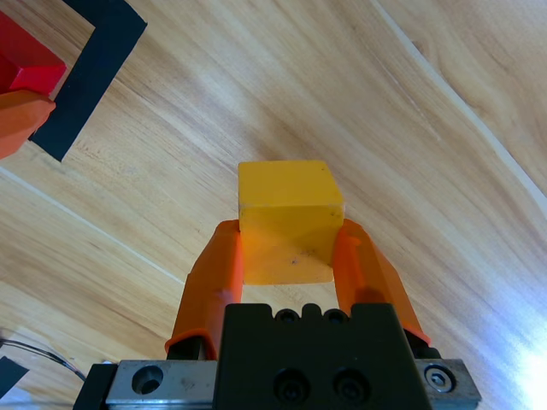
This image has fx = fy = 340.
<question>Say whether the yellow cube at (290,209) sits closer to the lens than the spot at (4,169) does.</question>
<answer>Yes.</answer>
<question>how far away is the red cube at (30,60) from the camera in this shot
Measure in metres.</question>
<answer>0.158 m.</answer>
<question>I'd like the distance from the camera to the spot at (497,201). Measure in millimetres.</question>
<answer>225 mm.</answer>
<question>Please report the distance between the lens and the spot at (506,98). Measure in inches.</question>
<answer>7.6 in.</answer>
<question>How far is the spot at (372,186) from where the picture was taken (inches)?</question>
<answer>8.7 in.</answer>
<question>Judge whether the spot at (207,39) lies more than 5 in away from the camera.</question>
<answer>Yes.</answer>
